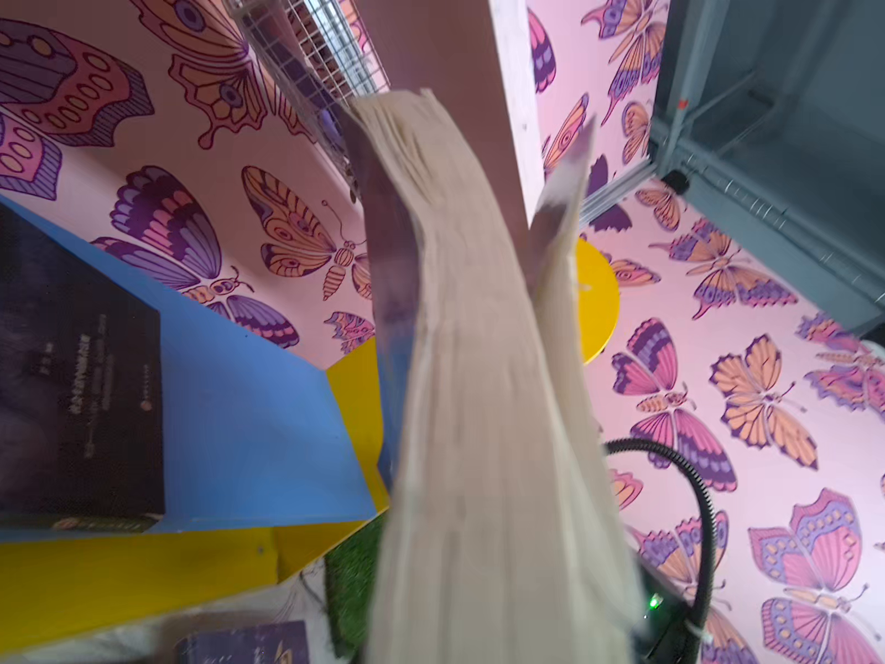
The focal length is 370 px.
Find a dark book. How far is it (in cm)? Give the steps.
Pixel: (56, 340)
Endpoints: (57, 243), (57, 529)
Apparent size = 529 - 243 = 286 px
Real size ≈ 14.8 cm
Depth = focal length × real size / apparent size = 370 × 14.8 / 286 = 19.1 cm
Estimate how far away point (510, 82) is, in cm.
12.8
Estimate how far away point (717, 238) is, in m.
0.82
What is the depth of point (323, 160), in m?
0.52
